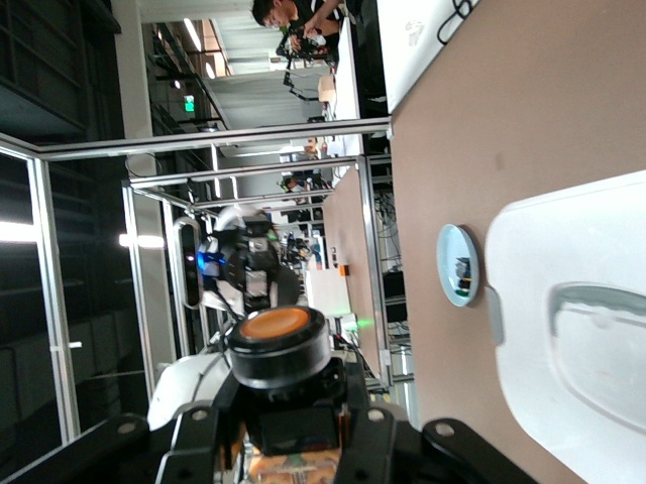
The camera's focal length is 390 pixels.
compared to the blue plate @ <455, 265>, is the orange switch closer to or farther from the camera? closer
The orange switch narrower than 2 inches? True or false? true
From the camera's view, to reach the orange switch, which way must the blue plate @ <455, 265> travel horizontally? left
